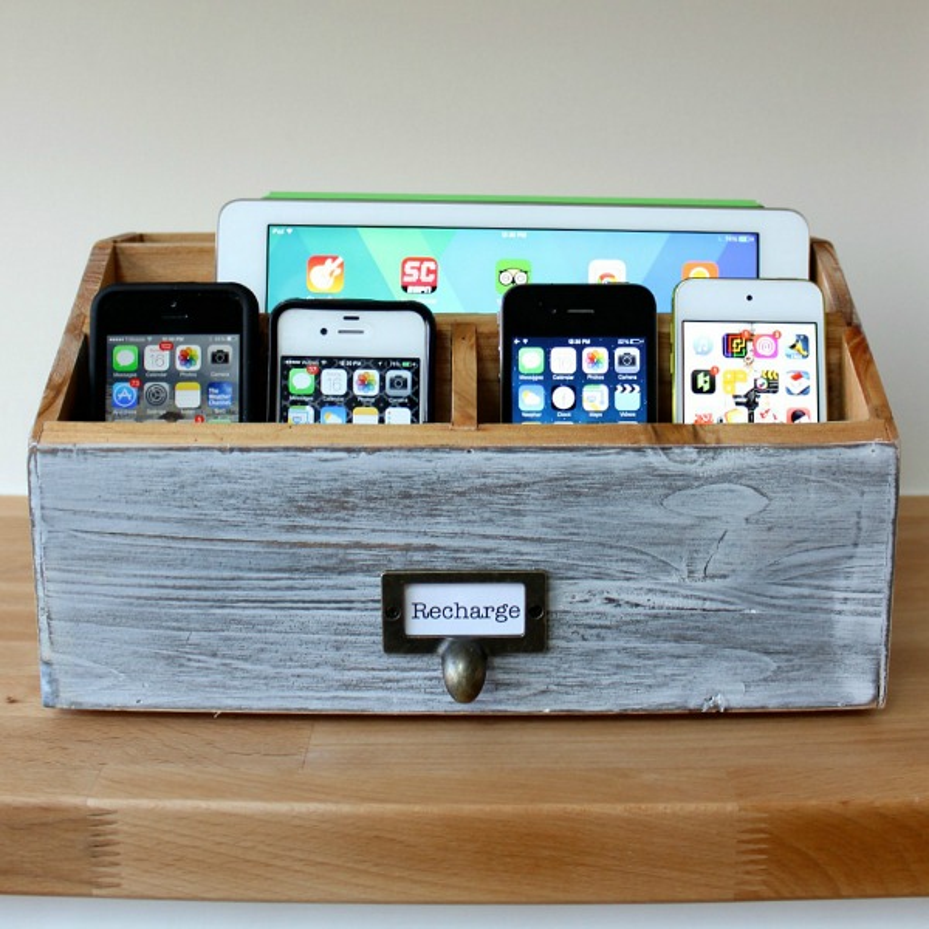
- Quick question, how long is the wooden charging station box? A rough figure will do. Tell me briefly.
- Probably 12 in.
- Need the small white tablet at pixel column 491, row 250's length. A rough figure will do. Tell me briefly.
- 10 in or so.
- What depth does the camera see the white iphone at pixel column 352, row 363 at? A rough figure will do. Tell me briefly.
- It's about 27 in away.
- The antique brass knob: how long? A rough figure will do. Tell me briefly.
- Looks like 1 in.
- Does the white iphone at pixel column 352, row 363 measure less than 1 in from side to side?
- No.
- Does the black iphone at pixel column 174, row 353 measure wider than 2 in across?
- Yes.
